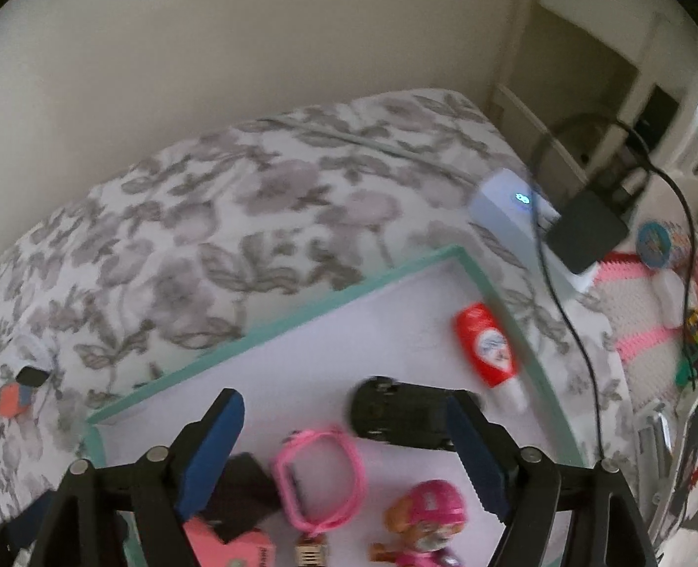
checking depth order, the red tube @ (486, 350) or the black charger @ (242, 495) nearer the camera?
(A) the red tube (B) the black charger
=> B
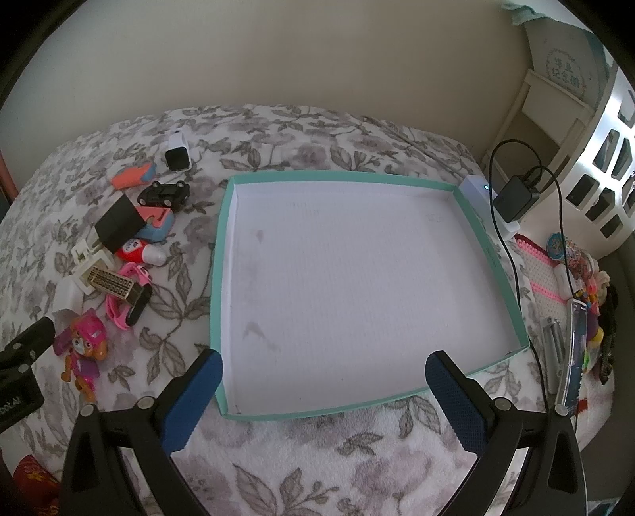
checking depth order, the teal-rimmed tray @ (220, 254) or the black power brick @ (516, 197) nearer the camera?
(A) the teal-rimmed tray (B) the black power brick
=> A
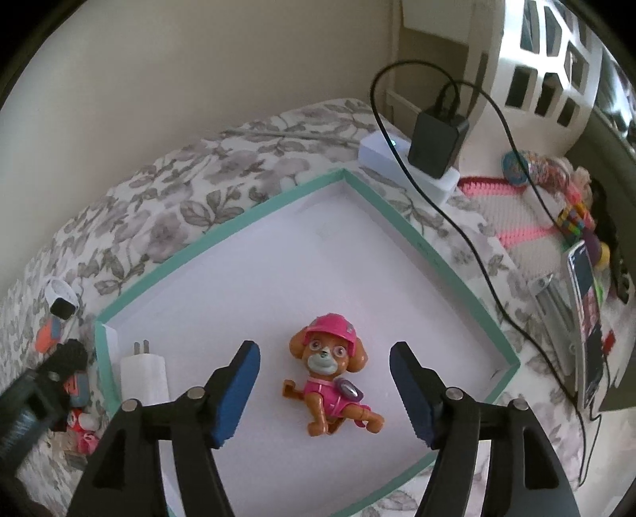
checking depth order, the white power strip @ (377, 154) or the pink-helmeted toy dog @ (331, 383) nearer the camera?
(A) the pink-helmeted toy dog (B) the white power strip
=> A
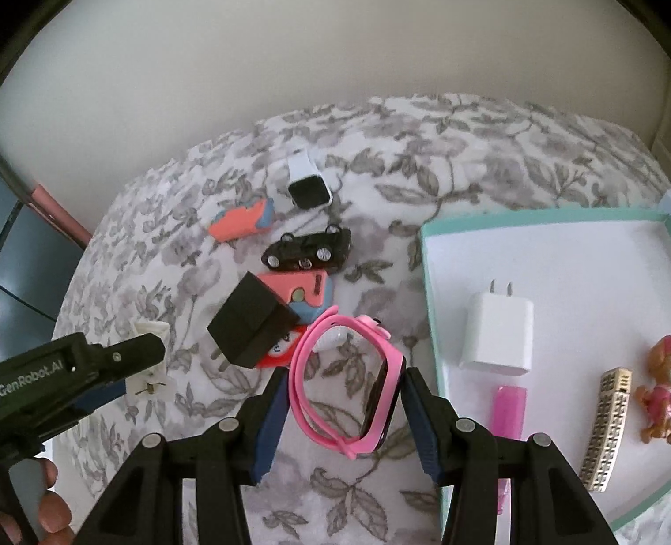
checking depth order, the flowered blanket @ (471, 167) or the black charger @ (250, 326) nearer the camera?
(A) the flowered blanket (B) the black charger
=> B
